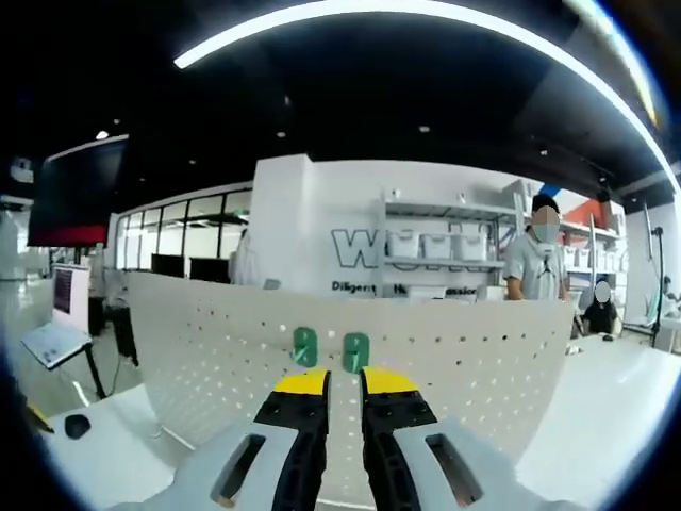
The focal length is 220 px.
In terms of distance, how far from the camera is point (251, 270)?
2553mm

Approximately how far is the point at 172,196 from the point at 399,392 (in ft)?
18.136

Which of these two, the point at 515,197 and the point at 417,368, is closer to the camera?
the point at 417,368

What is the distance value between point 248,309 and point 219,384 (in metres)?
0.132

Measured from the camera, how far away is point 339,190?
278.5cm

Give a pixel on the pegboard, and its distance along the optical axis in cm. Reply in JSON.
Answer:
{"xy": [447, 357], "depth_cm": 19.3}

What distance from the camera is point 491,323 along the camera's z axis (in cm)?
18.6

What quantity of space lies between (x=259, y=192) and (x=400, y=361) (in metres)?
2.959

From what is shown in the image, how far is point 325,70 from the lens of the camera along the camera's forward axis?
53.75 inches

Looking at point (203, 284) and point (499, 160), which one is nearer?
point (203, 284)

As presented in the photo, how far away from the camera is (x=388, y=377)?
96mm

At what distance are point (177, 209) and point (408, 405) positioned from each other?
17.814 ft

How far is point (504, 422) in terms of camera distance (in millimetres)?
174

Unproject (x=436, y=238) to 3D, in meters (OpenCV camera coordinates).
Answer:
(0.870, -0.234, 1.998)

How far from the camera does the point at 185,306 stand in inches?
9.89

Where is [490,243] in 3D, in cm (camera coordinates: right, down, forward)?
(162.2, -22.9, 213.7)

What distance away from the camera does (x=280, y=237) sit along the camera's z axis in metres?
2.645

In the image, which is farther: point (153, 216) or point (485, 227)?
point (153, 216)
